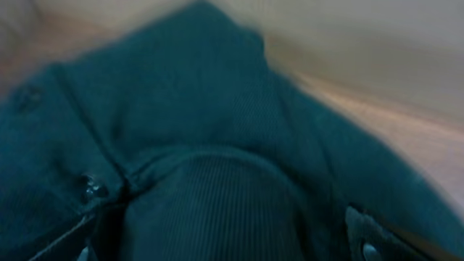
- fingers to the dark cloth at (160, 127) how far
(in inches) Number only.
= 5.8
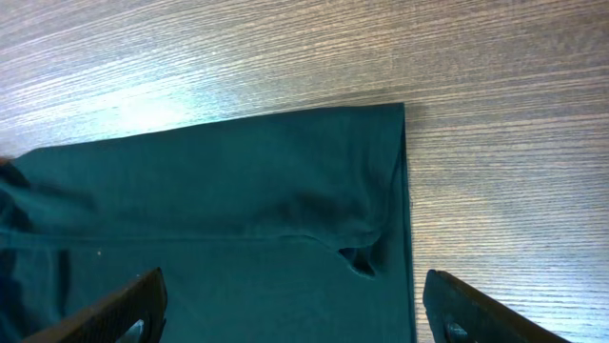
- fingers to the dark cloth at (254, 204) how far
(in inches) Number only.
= 6.5
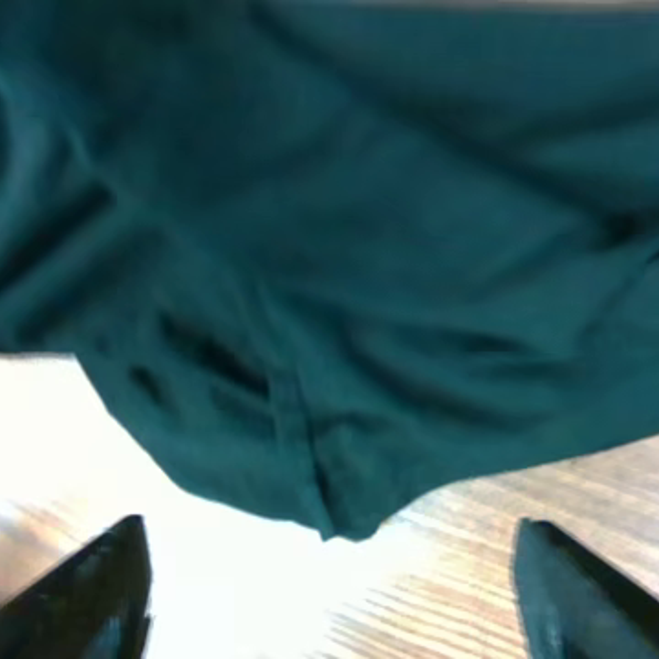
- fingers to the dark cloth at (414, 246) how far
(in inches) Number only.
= 7.8
